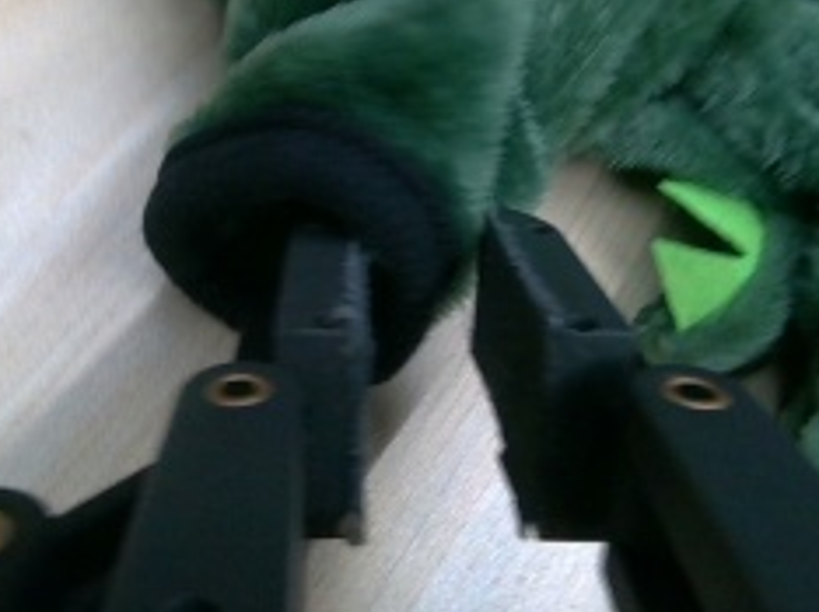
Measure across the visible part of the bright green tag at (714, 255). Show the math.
Actual span ~ 1.8 cm
Edges: (652, 255), (764, 255)
Span in pixels = 764 - 652 = 112 px
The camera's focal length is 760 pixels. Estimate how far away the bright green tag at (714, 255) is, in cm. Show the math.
Depth = focal length * actual span / span in pixels = 760 * 1.8 / 112 = 12.2 cm
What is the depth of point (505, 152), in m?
0.107
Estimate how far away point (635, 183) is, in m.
0.145
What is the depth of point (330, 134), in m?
0.092
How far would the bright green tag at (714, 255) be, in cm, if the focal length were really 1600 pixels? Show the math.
Depth = focal length * actual span / span in pixels = 1600 * 1.8 / 112 = 25.7 cm
